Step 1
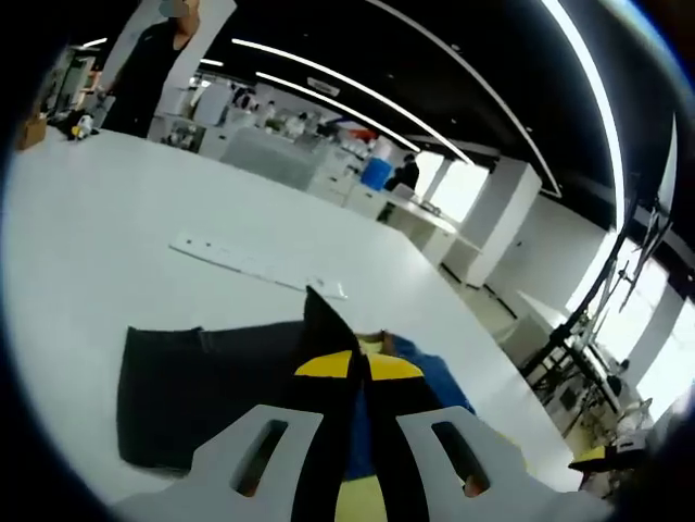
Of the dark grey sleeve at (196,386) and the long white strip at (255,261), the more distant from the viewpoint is the long white strip.
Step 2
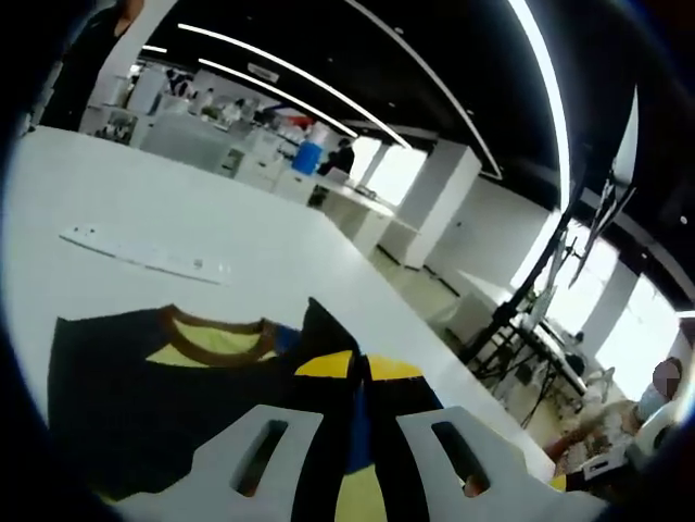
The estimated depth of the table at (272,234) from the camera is 51.5 centimetres.
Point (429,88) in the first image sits 311.2 centimetres from the camera.
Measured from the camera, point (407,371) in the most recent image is 8.7 centimetres away.
